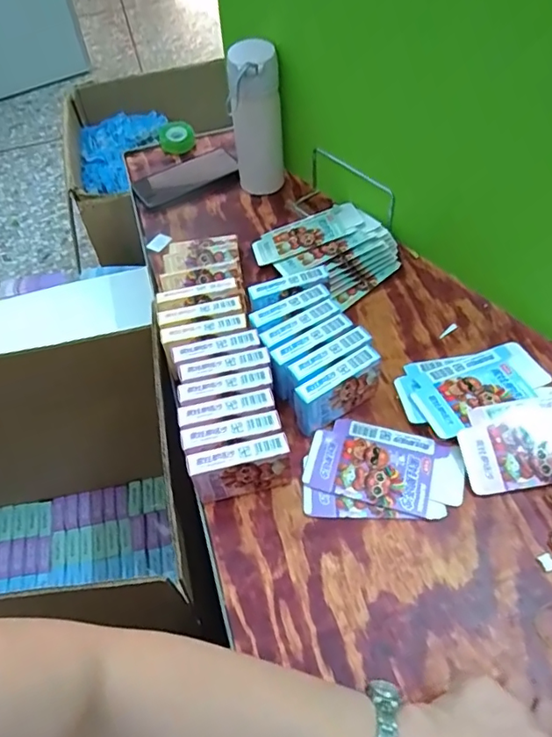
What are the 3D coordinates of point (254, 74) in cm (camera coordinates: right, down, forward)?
(-2.7, -36.4, 65.7)

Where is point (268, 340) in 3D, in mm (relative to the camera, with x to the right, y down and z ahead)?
(-8, -29, 554)

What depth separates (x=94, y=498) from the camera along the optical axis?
983 millimetres

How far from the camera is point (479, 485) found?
1.693 ft

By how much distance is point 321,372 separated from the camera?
527mm

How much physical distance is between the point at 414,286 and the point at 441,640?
1.332ft

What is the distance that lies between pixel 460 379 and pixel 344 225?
0.26 metres

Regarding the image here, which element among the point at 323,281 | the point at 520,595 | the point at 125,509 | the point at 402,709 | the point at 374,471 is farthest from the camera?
the point at 125,509

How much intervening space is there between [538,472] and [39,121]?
7.585 feet

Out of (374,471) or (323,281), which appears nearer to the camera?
(374,471)

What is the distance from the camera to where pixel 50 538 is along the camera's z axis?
952 millimetres

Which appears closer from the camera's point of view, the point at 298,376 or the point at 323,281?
the point at 298,376

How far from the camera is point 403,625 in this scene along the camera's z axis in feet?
1.48

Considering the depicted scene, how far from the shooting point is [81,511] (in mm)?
969

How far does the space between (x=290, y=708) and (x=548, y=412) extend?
37.9cm

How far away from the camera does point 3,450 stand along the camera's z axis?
861 millimetres

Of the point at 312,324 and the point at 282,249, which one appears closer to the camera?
the point at 312,324

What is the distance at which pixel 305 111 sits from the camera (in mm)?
1056

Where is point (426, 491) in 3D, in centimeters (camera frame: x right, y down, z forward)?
(14.4, 11.8, 51.4)

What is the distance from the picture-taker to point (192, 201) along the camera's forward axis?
2.643ft

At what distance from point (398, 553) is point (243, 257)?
1.398ft

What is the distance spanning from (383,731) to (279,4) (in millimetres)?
923

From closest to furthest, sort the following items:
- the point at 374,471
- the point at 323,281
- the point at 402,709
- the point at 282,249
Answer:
the point at 402,709 < the point at 374,471 < the point at 323,281 < the point at 282,249
